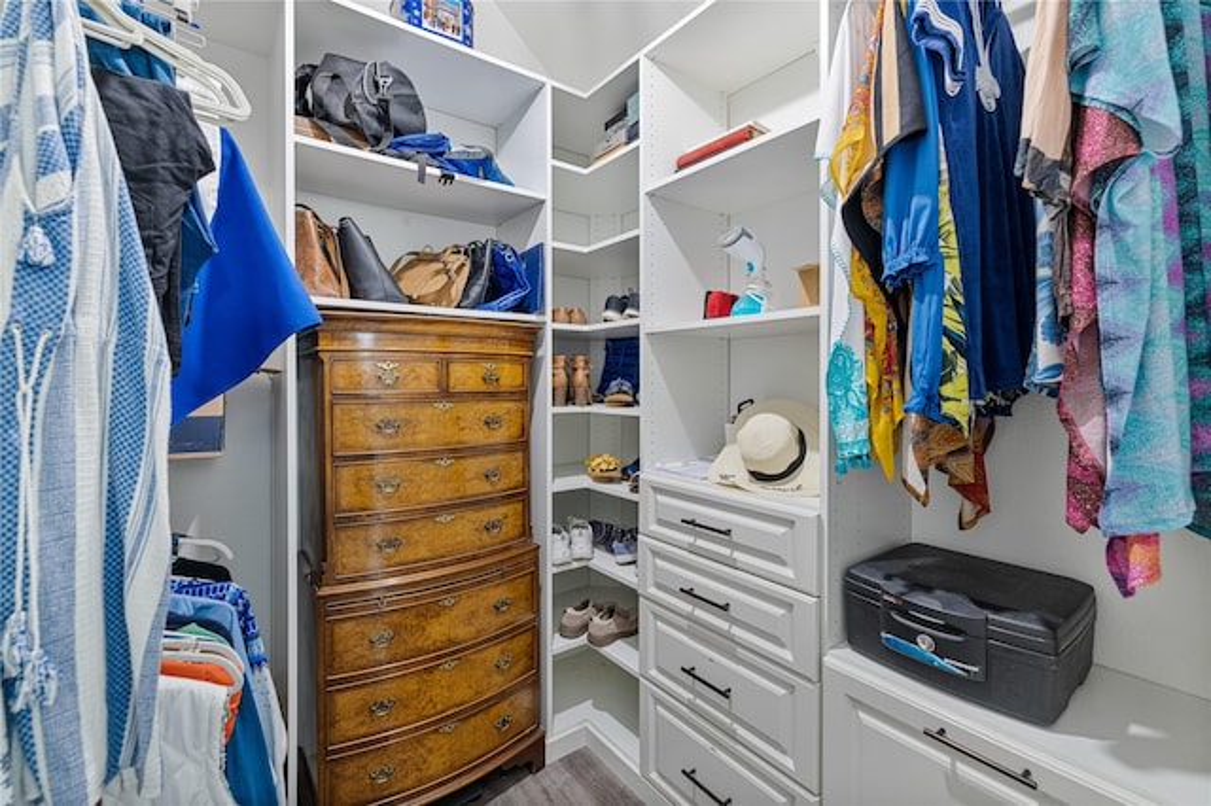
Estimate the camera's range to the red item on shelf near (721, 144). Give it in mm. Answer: 1676 mm.
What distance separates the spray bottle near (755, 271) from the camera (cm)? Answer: Close to 172.5 cm.
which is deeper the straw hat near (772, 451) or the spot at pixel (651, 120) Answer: The spot at pixel (651, 120).
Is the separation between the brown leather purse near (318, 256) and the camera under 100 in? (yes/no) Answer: Yes
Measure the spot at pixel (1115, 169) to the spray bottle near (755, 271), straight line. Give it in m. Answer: Somewhere around 0.847 m.
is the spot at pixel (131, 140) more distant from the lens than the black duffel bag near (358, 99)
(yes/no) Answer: No
